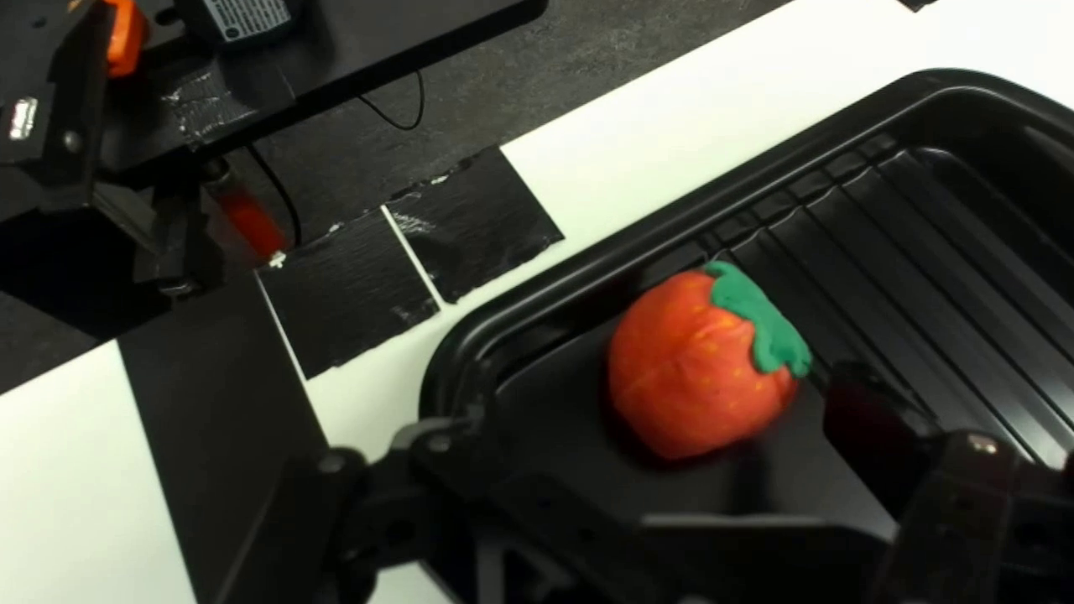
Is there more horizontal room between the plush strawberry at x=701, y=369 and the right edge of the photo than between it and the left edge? No
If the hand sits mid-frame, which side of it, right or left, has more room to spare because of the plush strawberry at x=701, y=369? Left
